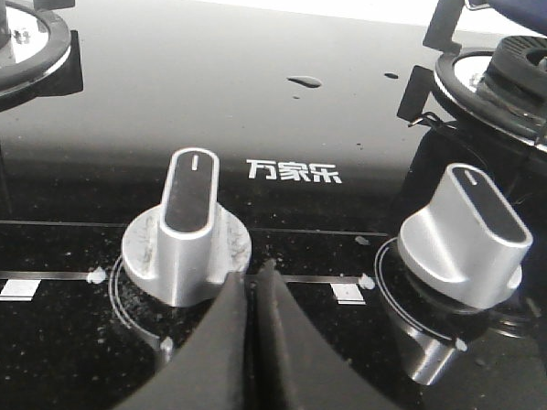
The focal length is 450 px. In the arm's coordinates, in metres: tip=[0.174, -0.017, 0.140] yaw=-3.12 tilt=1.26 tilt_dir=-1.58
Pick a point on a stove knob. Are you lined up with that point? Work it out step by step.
Stove knob: pixel (465, 244)
Going straight down, the gripper lands at: (237, 371)
Error right in the picture ≈ 0.073 m
Error up in the picture ≈ 0.034 m
Picture right, in the arm's axes = (cos(yaw), sin(yaw)) = (cos(-3.12), sin(-3.12)) = (-1.000, -0.022)
Picture up, in the arm's axes = (-sin(yaw), cos(yaw)) = (0.022, -1.000)
Move = error right * picture right + error up * picture up = 0.073 * (-1.000, -0.022) + 0.034 * (0.022, -1.000) = (-0.072, -0.036) m
New position = tip + move = (0.174, -0.017) + (-0.072, -0.036) = (0.102, -0.053) m
Length of the move = sqrt((-0.072)^2 + (-0.036)^2) = 0.080 m
Lined up (within 0.02 m)? 0.080 >= 0.02, so no
